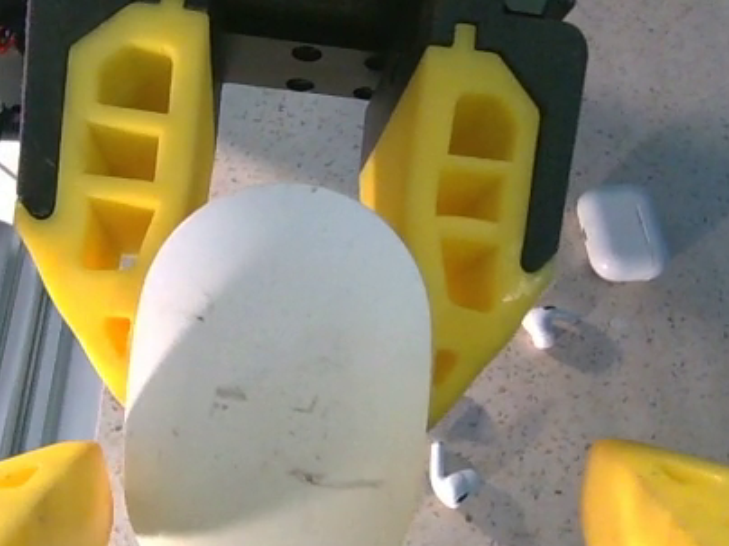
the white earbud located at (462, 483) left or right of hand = right
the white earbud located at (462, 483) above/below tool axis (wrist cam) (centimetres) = down by 20
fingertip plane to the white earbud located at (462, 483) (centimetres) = 18
